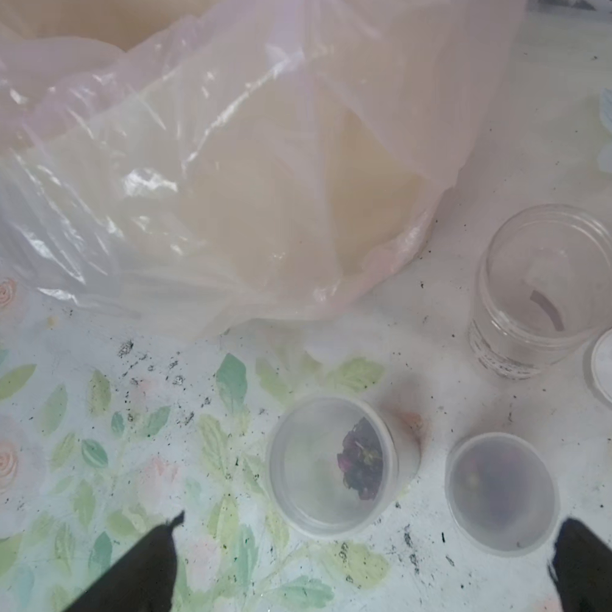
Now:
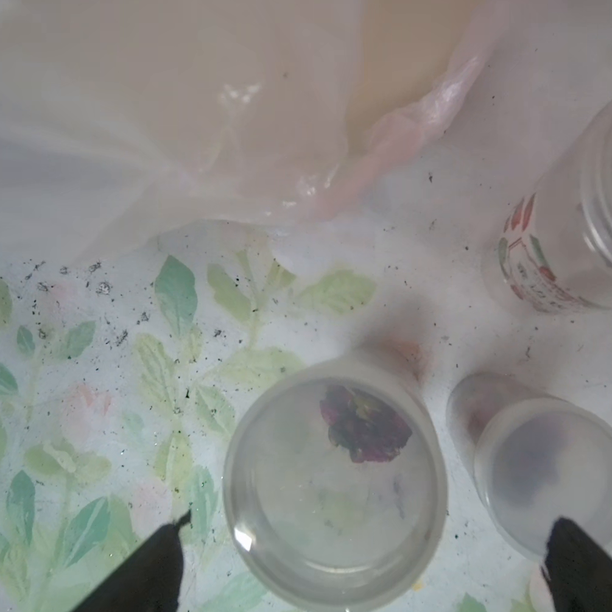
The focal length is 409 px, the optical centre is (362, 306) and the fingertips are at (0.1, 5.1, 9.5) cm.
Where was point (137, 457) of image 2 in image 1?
[194, 517]
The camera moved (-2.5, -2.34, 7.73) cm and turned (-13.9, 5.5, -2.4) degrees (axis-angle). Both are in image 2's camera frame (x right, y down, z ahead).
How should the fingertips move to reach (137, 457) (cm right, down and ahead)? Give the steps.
Match in image 1: (194, 517)
Lens distortion: small, but non-square pixels can throw off triangulation
Estimated depth ≈ 28.6 cm
Right of the camera ≈ -15.7 cm
Down from the camera ≈ 9.7 cm
Offset = (right, down, depth) - fingertips = (-15.7, 9.7, 28.6) - (0.1, 5.1, 9.5) = (-15.8, 4.6, 19.1) cm
If I closed now, would that point be between the fingertips? no
